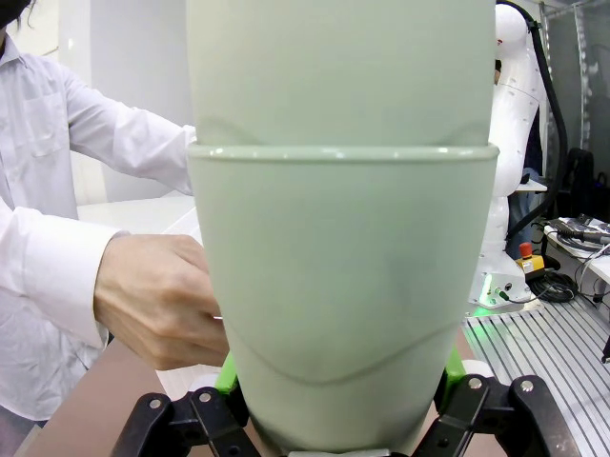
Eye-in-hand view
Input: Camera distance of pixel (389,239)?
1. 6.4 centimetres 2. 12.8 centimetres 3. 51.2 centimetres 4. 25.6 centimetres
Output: 1
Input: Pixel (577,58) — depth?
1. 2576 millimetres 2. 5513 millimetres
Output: 1
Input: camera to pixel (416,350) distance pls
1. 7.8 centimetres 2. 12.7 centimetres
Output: 1
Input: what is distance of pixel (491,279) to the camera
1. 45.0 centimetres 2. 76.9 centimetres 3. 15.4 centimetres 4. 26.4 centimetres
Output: 2
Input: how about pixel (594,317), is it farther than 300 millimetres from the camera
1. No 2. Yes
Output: 2
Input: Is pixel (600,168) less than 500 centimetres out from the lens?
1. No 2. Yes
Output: 2
